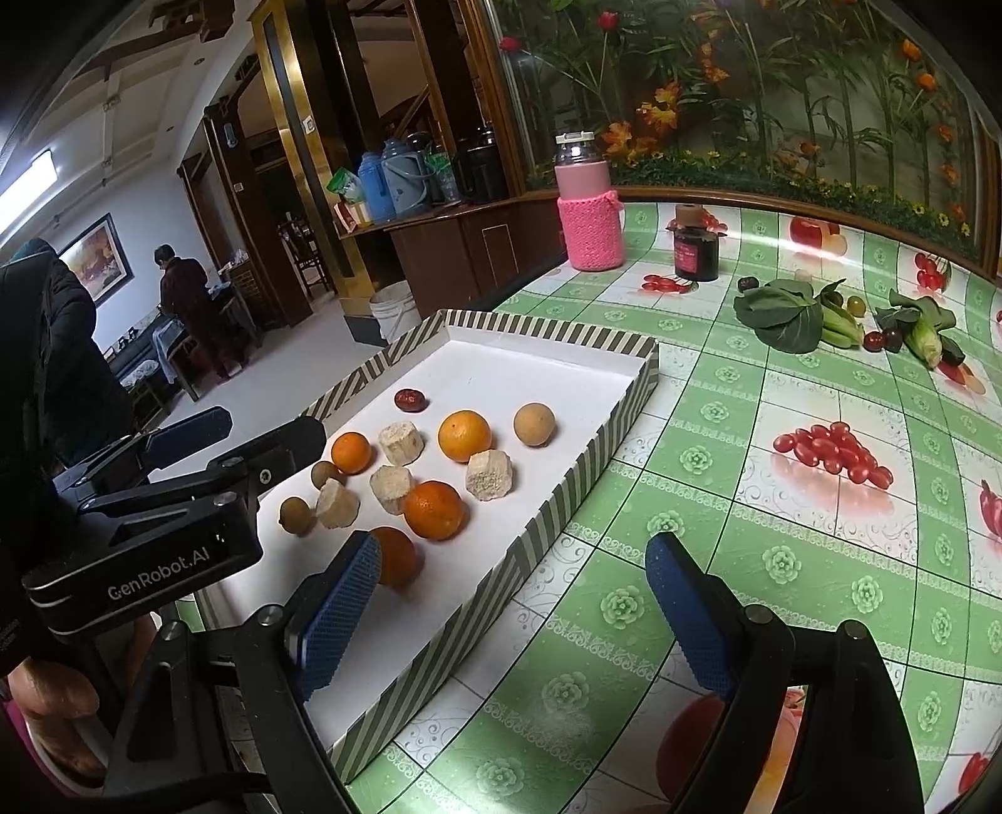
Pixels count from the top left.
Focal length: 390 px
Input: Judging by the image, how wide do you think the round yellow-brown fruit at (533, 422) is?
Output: 26mm.
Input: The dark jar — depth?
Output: 371mm.
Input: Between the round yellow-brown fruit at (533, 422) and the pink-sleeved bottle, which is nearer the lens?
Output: The round yellow-brown fruit.
